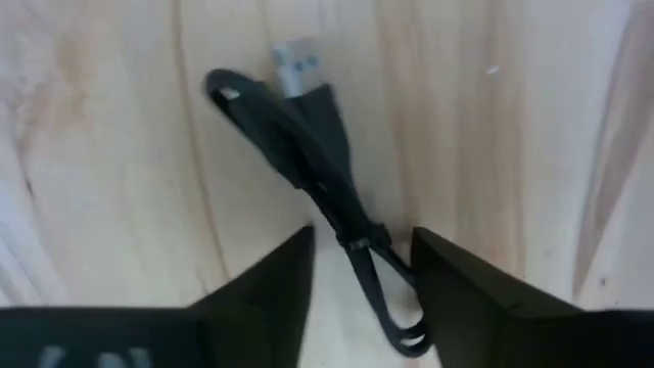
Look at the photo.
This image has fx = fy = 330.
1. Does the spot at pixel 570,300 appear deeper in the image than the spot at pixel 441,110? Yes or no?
yes
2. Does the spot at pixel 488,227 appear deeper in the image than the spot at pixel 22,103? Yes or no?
yes
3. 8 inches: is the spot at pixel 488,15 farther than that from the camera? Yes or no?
no
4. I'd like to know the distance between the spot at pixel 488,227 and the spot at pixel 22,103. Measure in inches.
Roughly 5.8 inches in a straight line.
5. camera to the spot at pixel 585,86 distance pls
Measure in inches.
4.1 inches.
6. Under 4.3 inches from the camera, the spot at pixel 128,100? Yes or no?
yes
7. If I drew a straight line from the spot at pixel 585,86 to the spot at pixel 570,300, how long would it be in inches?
~3.7 inches
